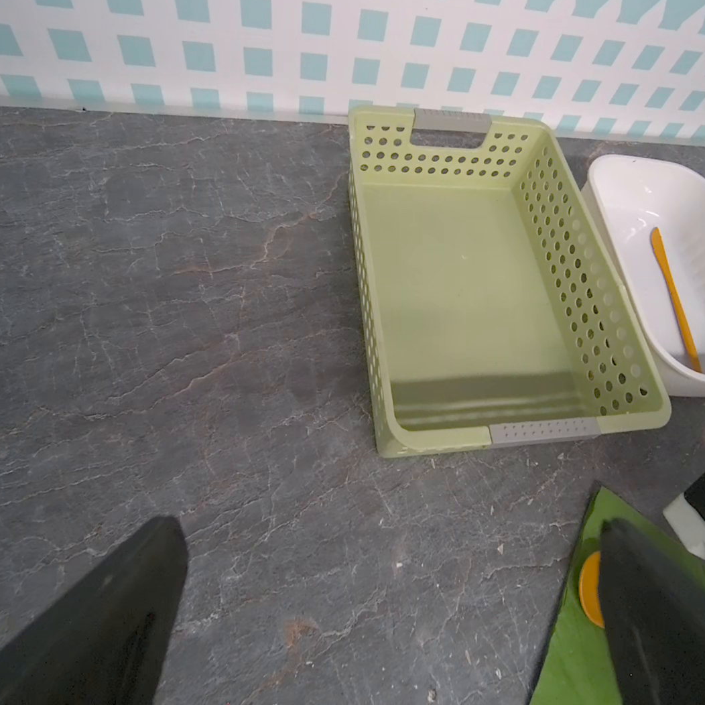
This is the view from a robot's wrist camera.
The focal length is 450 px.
Project the fingertip-to-pale yellow-green perforated plastic basket seen at column 507, row 348 vector onto the approach axis: how long is it, in mm? Number only.
283
For the pale yellow-green perforated plastic basket seen at column 507, row 348, what's the left/right correction for the gripper, in mm? Number only. Positive means left.
-113
